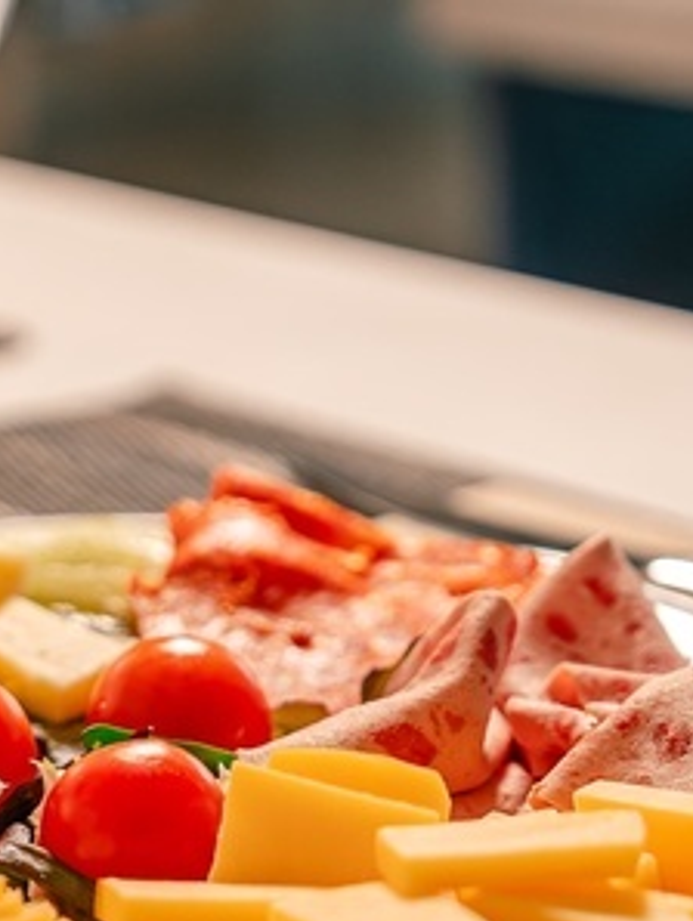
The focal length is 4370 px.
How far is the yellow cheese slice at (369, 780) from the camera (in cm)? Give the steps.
Opposite edges: (271, 749), (451, 804)
Actual size ≈ 3.2 cm
Size in the image = sqrt((451 - 271)^2 + (804 - 749)^2) = 188 px
Depth = focal length * actual size / size in the image = 4370 * 3.2 / 188 = 74.4 cm
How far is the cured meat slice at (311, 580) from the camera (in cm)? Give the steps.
Opposite edges: (183, 500), (519, 598)
Actual size ≈ 7.1 cm
Size in the image = sqrt((519 - 183)^2 + (598 - 500)^2) = 350 px
Depth = focal length * actual size / size in the image = 4370 * 7.1 / 350 = 88.6 cm
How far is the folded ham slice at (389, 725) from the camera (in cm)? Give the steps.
Opposite edges: (284, 747), (494, 593)
Actual size ≈ 4.6 cm
Size in the image = sqrt((494 - 284)^2 + (747 - 593)^2) = 260 px
Depth = focal length * actual size / size in the image = 4370 * 4.6 / 260 = 77.3 cm
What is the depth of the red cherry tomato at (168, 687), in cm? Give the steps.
Opposite edges: (94, 683), (272, 720)
Actual size ≈ 3.4 cm
Size in the image = sqrt((272 - 94)^2 + (720 - 683)^2) = 182 px
Depth = focal length * actual size / size in the image = 4370 * 3.4 / 182 = 81.6 cm
